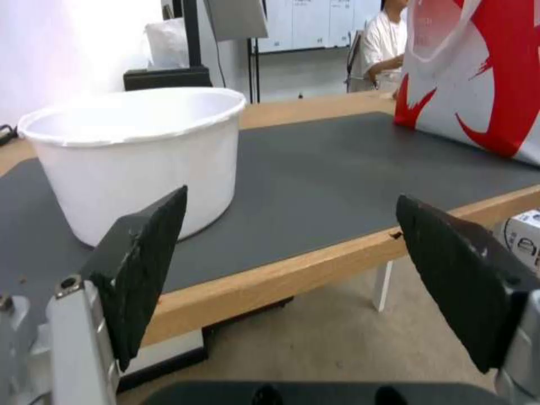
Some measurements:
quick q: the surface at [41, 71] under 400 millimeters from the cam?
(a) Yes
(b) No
(b)
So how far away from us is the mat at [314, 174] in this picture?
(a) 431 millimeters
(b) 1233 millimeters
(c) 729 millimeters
(a)
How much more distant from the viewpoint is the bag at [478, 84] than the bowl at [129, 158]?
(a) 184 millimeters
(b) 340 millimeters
(a)
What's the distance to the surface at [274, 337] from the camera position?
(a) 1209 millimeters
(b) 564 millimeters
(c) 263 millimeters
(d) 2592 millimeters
(a)
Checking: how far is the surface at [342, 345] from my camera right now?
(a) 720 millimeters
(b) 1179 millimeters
(b)
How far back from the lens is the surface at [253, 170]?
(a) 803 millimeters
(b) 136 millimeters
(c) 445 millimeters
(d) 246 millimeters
(c)
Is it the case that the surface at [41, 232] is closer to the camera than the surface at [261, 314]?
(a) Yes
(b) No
(a)
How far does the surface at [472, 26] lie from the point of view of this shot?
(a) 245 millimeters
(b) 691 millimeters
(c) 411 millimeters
(c)
